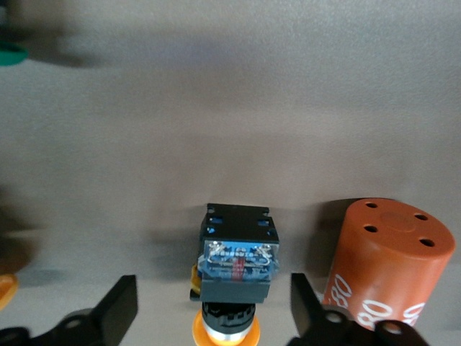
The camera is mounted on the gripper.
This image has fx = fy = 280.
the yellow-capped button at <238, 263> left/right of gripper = right
